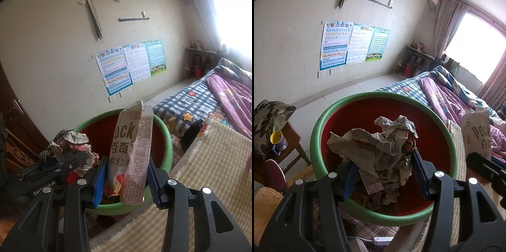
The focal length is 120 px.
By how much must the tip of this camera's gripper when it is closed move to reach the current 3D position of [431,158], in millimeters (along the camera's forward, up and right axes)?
(105, -43, 104)

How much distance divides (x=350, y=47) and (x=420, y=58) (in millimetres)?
1811

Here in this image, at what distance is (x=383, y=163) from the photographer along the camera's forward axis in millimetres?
95

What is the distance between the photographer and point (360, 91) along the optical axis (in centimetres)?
175.5

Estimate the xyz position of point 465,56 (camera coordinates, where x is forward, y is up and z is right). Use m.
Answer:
(1.803, 1.554, 1.902)

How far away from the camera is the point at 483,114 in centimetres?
10.7

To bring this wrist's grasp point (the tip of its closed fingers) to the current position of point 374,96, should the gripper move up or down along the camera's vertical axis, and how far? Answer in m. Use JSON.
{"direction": "up", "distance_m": 0.090}

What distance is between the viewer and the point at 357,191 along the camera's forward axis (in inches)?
10.26

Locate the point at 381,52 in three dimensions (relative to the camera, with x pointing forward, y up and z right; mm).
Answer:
(1796, 1269, 13)

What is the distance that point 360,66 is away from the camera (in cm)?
164.9

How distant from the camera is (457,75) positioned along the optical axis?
2.161m

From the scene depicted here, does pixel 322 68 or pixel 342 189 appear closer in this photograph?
pixel 342 189

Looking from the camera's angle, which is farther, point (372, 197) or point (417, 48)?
point (417, 48)

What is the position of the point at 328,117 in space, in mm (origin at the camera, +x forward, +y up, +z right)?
(167, 12, -78)

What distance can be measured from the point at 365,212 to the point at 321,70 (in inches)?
57.76

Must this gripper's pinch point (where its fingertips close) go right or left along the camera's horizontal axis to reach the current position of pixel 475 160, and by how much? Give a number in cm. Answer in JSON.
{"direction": "right", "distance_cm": 9.1}

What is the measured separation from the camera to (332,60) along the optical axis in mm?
1208

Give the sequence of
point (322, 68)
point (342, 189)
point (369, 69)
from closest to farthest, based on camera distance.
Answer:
point (342, 189)
point (322, 68)
point (369, 69)

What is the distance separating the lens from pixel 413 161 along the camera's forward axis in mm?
99

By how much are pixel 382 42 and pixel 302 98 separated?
148.9 cm

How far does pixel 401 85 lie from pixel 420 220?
1.190 metres

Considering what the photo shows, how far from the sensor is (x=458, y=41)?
1.699 meters

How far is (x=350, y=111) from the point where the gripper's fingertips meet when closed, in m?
0.129

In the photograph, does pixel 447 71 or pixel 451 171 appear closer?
pixel 451 171

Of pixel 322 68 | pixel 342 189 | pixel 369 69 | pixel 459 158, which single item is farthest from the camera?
pixel 369 69

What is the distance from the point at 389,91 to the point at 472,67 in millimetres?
2387

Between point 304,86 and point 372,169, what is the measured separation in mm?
1434
